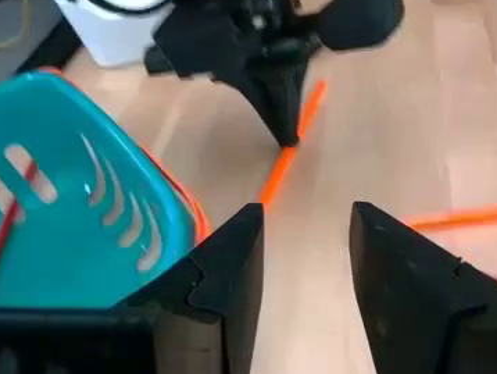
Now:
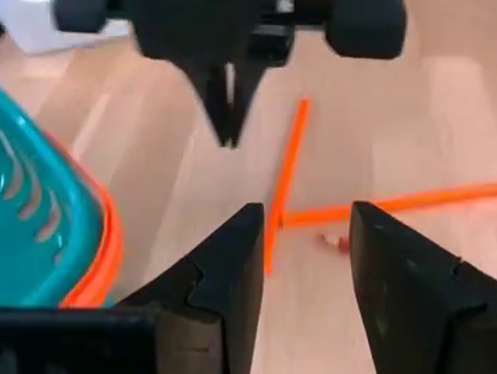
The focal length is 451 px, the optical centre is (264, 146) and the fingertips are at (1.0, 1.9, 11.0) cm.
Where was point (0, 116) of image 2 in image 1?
[93, 127]
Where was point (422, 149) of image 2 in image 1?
out of view
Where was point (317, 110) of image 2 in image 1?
[389, 122]
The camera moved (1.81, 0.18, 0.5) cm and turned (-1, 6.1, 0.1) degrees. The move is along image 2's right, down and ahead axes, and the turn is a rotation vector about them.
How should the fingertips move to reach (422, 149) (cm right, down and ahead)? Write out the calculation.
In image 1: out of view, so can't triangulate
Estimated depth: about 32.9 cm
Right of the camera = (x - centre x) * depth / focal length = (422 - 264) * 32.9 / 451 = 11.5 cm
Down from the camera = (y - centre y) * depth / focal length = (149 - 146) * 32.9 / 451 = 0.2 cm
From the fingertips = (right, down, depth) - fingertips = (11.5, 0.2, 32.9) - (1.0, 1.9, 11.0) = (10.5, -1.7, 21.9) cm
Between the fingers? no
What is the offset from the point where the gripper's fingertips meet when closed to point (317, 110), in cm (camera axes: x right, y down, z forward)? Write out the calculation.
In image 1: (389, 122)
Lens distortion: small
With the camera's turn undone = (389, 122) rotated by (1, -6.1, -0.1) degrees = (339, 115)
Parallax in x = 339 - 317 = 22 px
Pixels from centre = 339 - 264 = 75 px
Depth = (focal length * move right - pixels from centre * move ahead) / parallax = (451 * 1.81 - 75 * 0.5) / 22 = (816.31 - 37.5) / 22 = 778.81 / 22 = 35.4 cm
Right of the camera = (x - centre x) * depth / focal length = (317 - 264) * 35.4 / 451 = 4.2 cm
Down from the camera = (y - centre y) * depth / focal length = (110 - 146) * 35.4 / 451 = -2.8 cm
From the fingertips = (right, down, depth) - fingertips = (4.2, -2.8, 35.4) - (1.0, 1.9, 11.0) = (3.2, -4.7, 24.4) cm
Between the fingers? no
